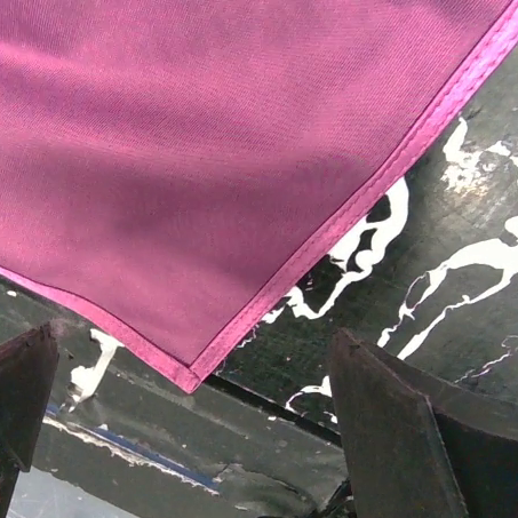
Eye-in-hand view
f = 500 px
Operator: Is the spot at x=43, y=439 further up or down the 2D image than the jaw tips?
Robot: Down.
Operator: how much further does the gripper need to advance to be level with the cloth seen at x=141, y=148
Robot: 5.3 cm.
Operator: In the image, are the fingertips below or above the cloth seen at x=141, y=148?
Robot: Below.
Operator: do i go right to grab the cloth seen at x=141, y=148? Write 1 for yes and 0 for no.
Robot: 0
